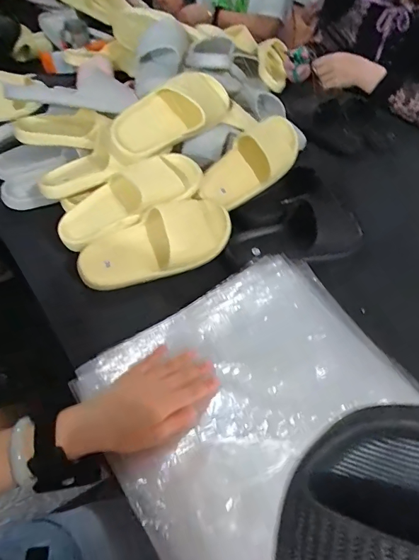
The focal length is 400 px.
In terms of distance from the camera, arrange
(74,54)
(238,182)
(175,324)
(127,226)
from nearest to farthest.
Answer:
(175,324) < (127,226) < (238,182) < (74,54)

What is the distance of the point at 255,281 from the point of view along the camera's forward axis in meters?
0.580

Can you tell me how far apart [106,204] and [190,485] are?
43.4 cm

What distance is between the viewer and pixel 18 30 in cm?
148.7

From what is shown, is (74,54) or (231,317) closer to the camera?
(231,317)

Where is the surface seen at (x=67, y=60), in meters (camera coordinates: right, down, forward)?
(-0.405, -0.625, 1.127)

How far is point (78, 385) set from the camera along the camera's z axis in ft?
1.632

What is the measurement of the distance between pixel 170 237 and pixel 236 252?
12.3 centimetres

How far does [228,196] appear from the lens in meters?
0.718

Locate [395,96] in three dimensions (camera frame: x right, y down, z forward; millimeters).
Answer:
(440, -434, 933)

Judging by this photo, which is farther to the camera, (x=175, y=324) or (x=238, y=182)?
(x=238, y=182)

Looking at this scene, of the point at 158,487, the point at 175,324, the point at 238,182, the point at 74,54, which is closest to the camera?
the point at 158,487

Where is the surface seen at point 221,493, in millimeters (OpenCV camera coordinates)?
(13, 231, 429)

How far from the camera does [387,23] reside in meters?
1.061

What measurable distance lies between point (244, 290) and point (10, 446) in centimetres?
34.1

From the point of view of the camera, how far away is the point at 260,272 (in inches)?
23.18

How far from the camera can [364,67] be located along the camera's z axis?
939 millimetres

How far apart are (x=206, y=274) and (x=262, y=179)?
209mm

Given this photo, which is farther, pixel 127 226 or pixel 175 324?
pixel 127 226

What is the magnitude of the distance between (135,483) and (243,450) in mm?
121

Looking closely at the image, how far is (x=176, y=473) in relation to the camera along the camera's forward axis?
0.431m

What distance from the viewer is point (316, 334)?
52.4 centimetres

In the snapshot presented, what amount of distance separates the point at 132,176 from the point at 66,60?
2.365ft
